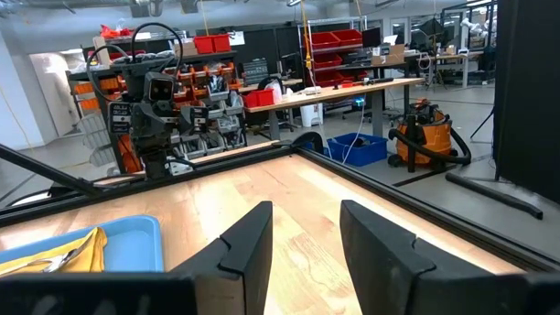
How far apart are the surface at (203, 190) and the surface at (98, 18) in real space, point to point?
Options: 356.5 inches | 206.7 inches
206.7 inches
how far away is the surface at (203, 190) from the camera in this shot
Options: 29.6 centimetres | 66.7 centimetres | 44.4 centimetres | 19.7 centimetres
66.7 centimetres
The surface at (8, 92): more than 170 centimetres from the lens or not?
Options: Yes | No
Yes
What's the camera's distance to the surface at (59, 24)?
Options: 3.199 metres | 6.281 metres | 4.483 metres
4.483 metres
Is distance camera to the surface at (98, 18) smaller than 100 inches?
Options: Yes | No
No
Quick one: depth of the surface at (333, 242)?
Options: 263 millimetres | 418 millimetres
418 millimetres
